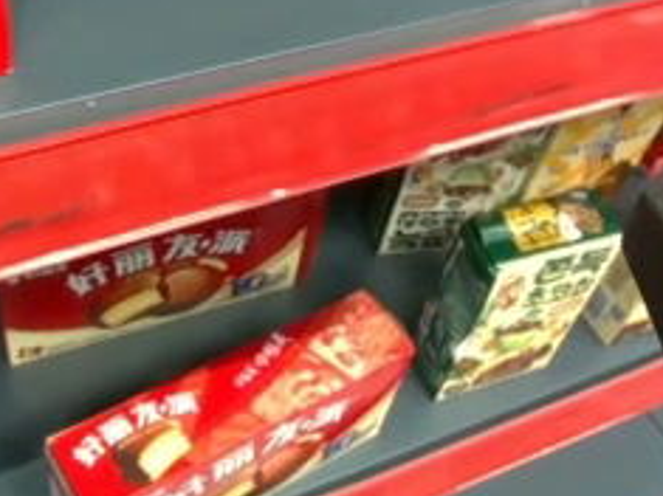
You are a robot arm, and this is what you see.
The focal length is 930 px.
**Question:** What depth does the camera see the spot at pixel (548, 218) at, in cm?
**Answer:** 56.7cm

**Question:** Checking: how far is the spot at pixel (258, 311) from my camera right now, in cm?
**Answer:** 66.2cm

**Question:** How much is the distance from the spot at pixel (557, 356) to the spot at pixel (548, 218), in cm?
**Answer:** 12.8cm

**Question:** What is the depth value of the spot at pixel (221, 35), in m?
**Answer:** 0.269m

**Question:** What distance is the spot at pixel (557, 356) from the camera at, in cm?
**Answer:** 65.3cm

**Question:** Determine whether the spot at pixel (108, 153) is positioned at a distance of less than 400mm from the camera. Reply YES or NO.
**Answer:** YES

